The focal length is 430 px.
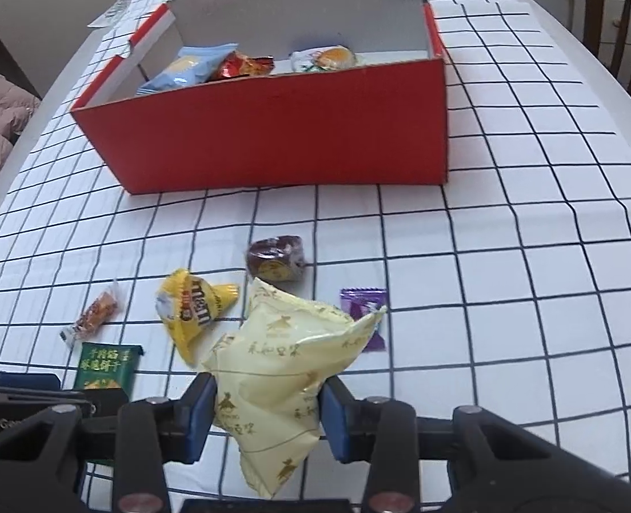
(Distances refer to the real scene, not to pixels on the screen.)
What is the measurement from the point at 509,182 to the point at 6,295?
1.535ft

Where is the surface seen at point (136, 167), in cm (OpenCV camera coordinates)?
(-15.4, -7.9, 34.1)

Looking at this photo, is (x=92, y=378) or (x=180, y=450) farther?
(x=92, y=378)

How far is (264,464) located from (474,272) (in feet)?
0.631

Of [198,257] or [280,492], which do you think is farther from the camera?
[198,257]

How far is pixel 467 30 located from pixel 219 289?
16.36 inches

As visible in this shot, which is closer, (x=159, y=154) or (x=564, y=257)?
(x=564, y=257)

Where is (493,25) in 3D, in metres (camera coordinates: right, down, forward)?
(0.225, -0.284, 0.437)

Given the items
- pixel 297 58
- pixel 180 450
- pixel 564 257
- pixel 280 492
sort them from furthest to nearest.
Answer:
pixel 297 58 → pixel 564 257 → pixel 280 492 → pixel 180 450

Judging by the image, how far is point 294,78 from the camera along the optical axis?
24.1cm

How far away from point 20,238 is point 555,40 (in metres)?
0.660

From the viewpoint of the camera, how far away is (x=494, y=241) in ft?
0.901

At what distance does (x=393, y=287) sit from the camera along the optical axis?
0.888 ft

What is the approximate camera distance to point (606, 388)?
0.202 meters

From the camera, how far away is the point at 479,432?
80 millimetres

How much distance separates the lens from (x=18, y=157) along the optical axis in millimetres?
501

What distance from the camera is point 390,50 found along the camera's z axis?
0.428m

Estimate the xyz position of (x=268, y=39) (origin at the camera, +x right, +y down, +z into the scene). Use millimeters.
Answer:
(-47, -247, 438)

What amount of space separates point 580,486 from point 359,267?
0.766ft

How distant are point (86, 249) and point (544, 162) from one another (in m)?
0.405

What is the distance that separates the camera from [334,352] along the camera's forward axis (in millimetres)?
130

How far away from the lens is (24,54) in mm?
1040

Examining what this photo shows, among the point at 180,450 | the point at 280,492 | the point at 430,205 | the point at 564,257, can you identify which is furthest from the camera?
the point at 430,205
